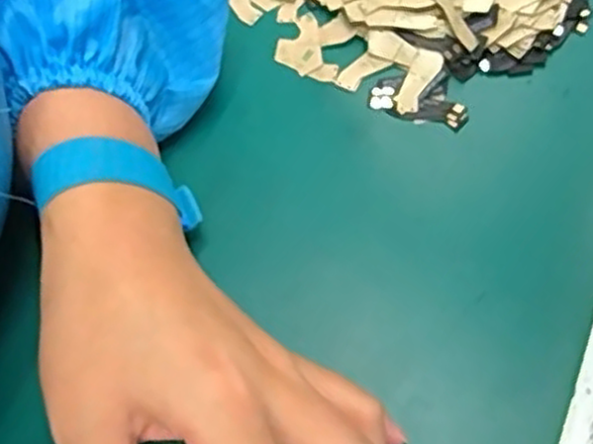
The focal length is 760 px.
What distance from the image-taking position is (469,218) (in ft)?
1.136

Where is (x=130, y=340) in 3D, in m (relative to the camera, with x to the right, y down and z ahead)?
(-0.053, 0.038, 0.248)

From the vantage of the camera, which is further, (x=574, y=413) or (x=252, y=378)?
(x=574, y=413)

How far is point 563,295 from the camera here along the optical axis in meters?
0.325

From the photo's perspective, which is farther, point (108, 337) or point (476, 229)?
point (476, 229)

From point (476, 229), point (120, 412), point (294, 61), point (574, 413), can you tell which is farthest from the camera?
point (294, 61)

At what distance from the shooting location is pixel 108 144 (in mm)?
295

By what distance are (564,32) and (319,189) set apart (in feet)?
0.486

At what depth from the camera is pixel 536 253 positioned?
13.18 inches

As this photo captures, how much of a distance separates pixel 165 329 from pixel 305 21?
0.202 m

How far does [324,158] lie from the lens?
1.193ft

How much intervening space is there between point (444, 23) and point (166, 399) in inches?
9.03

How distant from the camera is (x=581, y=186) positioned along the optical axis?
1.115 ft

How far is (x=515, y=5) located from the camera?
369 mm

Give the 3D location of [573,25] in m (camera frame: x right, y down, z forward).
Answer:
(0.141, -0.100, 0.374)

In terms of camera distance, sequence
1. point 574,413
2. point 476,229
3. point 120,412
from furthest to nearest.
point 476,229 → point 574,413 → point 120,412

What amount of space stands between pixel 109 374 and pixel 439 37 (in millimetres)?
226

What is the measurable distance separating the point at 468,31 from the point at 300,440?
21.9 centimetres

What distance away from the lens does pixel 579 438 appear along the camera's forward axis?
29.5 centimetres

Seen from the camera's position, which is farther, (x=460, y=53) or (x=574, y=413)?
(x=460, y=53)

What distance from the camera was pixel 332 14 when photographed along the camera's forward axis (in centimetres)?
38.6

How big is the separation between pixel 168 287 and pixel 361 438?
8.2 centimetres

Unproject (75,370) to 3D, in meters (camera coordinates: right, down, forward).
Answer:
(-0.070, 0.047, 0.249)
